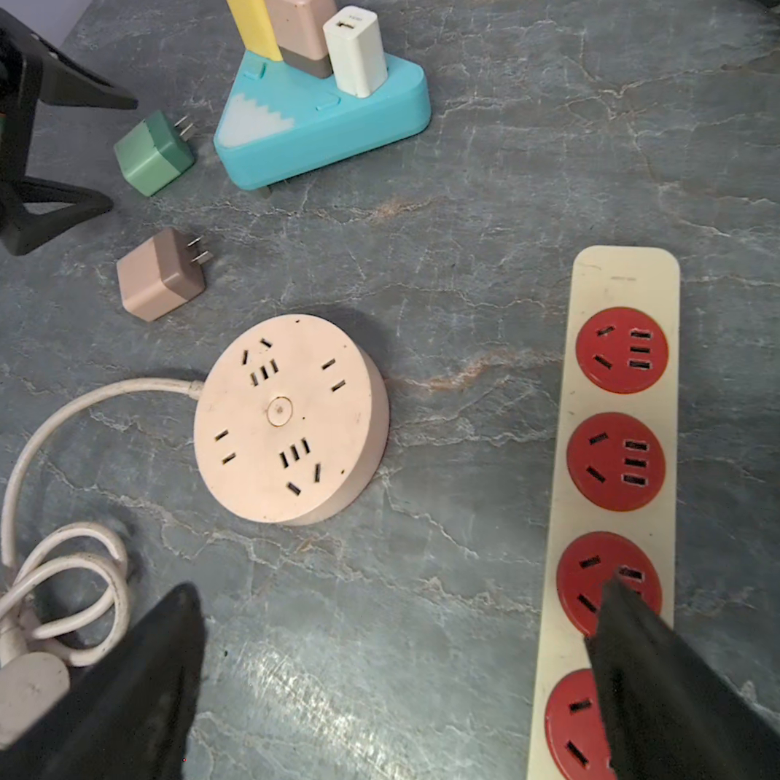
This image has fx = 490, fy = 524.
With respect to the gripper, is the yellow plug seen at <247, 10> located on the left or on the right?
Hmm, left.
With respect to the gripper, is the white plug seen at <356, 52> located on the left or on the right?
Hmm, left.
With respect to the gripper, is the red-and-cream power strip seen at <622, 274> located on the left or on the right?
Hmm, right.
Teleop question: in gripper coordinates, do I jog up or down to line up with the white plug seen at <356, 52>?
In the gripper's frame, pointing straight at the white plug seen at <356, 52> requires the gripper to move up.
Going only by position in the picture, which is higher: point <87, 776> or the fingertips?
In the picture, the fingertips appear higher than point <87, 776>.
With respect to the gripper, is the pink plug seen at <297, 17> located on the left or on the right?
Hmm, left.
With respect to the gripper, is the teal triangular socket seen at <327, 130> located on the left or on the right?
Hmm, left.
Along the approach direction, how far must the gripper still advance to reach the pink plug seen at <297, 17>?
The pink plug seen at <297, 17> is 262 millimeters ahead.
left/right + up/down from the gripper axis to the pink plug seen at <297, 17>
Aligning the claw with the pink plug seen at <297, 17> in the end effector's frame takes 57 millimeters left and 116 millimeters up.
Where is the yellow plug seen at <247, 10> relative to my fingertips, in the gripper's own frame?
The TCP reaches the yellow plug seen at <247, 10> after a tool-frame translation of 92 millimeters left, 122 millimeters up and 291 millimeters forward.
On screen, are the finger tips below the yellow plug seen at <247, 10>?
Yes.
